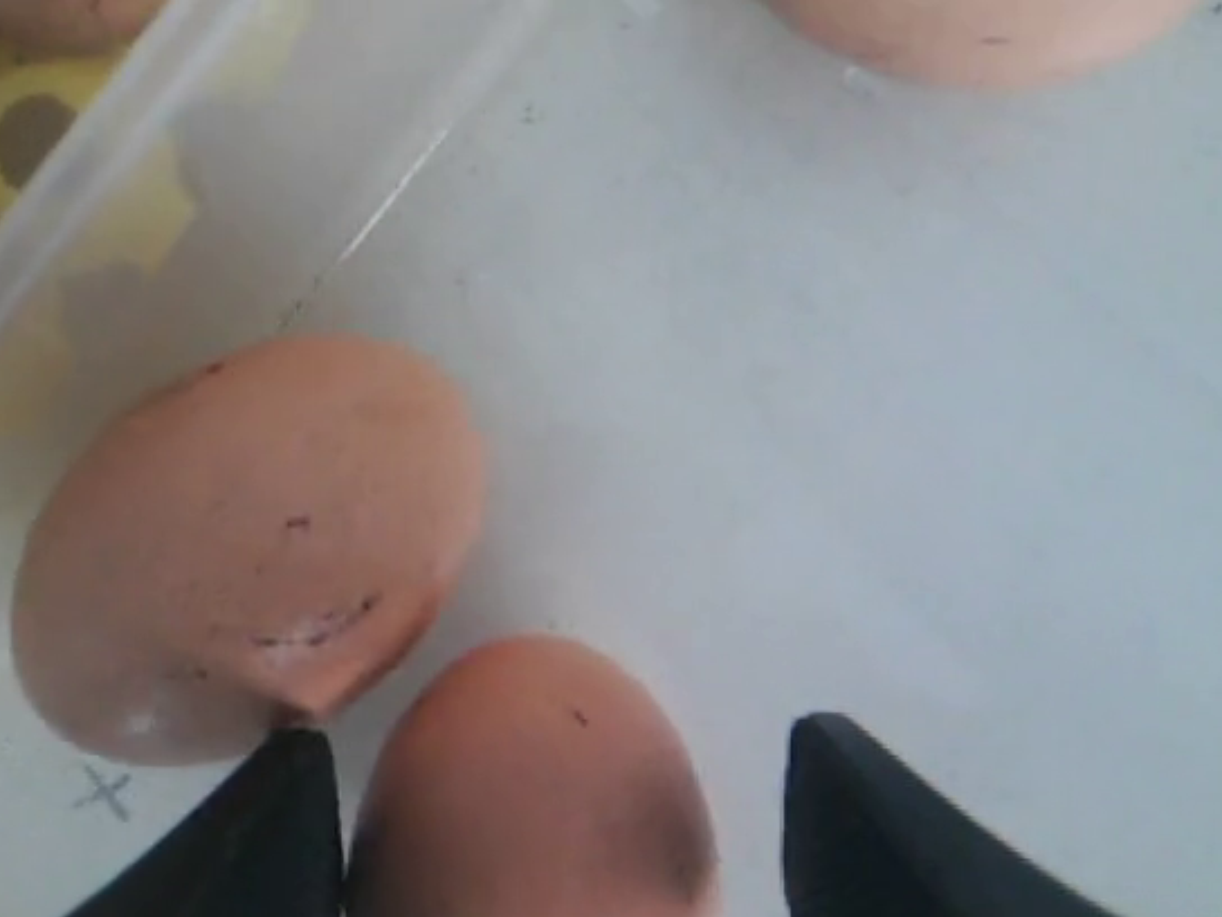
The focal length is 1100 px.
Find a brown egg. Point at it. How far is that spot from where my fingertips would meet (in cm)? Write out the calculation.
Where the fingertips would meet: pixel (559, 806), depth ≈ 12.0 cm
Brown egg: pixel (535, 866), depth ≈ 10.9 cm
Forward = object depth − fingertip depth = 10.9 − 12.0 = -1.1 cm
Right of the fingertips ≈ -0.2 cm
Down from the fingertips ≈ 0.3 cm
Total distance = √(forward² + right² + down²) = √((-1.1)² + (-0.2)² + 0.3²) = 1.2 cm
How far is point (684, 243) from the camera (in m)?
0.158
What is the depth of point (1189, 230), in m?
0.153
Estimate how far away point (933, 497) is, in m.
0.157
